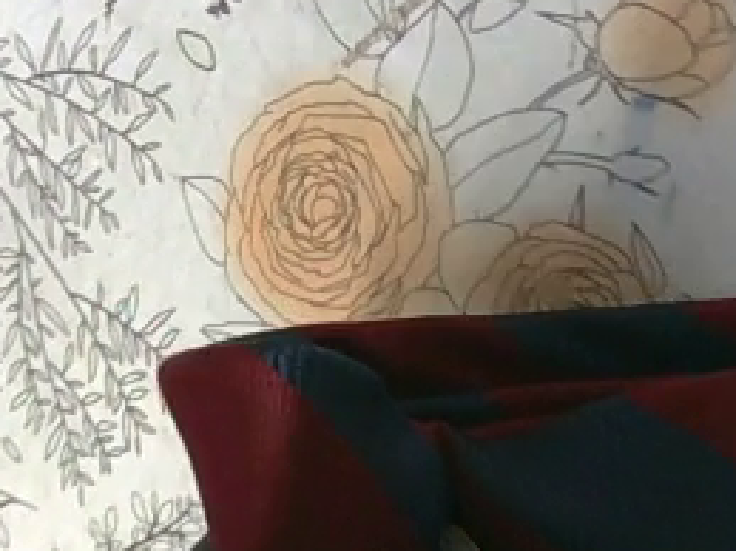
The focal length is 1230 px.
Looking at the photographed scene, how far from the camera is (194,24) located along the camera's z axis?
20.1 cm

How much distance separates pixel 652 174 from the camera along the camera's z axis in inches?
6.45

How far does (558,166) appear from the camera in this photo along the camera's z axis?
0.170m

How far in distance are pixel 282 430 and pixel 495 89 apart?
0.077m

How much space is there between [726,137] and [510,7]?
35 millimetres

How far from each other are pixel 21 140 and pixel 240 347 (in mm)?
120

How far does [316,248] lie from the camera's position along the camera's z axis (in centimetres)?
19.1

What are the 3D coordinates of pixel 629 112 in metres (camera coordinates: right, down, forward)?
(0.034, -0.021, 0.165)

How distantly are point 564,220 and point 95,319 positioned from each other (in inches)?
3.51

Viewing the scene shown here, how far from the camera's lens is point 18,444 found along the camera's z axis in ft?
0.747

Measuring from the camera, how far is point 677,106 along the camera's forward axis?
162 mm

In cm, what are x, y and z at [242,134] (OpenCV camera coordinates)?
(-2.0, -2.2, 19.8)

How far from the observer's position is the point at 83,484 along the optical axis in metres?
0.220

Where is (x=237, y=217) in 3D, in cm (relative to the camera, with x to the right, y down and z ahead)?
(-2.1, -0.9, 19.9)

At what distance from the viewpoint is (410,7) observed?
18.1cm

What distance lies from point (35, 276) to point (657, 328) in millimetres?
117

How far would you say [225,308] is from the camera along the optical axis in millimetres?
201
